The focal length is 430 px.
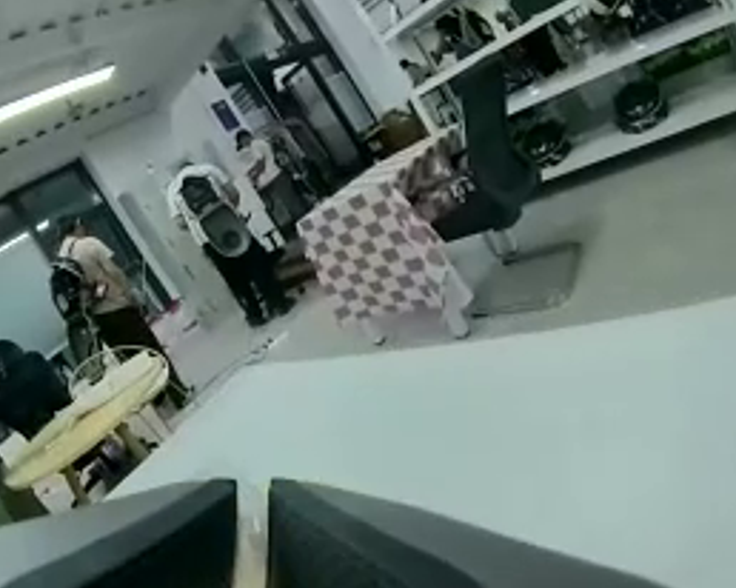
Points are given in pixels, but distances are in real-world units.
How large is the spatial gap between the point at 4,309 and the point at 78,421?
3.944m

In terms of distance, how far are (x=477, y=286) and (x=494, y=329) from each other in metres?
0.416

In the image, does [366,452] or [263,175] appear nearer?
[366,452]

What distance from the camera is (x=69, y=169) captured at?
4.191m

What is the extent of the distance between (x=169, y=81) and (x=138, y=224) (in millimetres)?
1807

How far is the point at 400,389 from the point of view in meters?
0.374

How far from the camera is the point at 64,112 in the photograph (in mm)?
3630

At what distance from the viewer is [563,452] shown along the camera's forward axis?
9.56 inches

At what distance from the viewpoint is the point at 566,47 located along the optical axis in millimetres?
2696

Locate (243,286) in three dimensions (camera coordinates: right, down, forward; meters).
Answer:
(-1.072, -0.061, 3.636)

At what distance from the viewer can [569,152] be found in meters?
2.790

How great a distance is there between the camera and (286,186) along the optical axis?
5.230 m

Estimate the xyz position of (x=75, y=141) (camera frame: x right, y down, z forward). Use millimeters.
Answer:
(-3306, -1796, 4032)

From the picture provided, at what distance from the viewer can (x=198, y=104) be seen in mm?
5096

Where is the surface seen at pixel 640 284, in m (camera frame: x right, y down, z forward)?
(1.087, -0.032, 1.663)

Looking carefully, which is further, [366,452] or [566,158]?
[566,158]

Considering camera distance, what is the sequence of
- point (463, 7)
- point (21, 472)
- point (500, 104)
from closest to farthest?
point (21, 472) → point (500, 104) → point (463, 7)

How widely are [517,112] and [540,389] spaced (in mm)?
3086

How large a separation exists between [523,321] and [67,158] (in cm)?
483.2

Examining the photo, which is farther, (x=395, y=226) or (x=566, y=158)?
(x=566, y=158)

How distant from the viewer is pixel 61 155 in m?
3.913

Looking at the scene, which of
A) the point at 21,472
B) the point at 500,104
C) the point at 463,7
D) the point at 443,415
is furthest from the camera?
the point at 463,7

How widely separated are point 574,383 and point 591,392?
0.047 ft
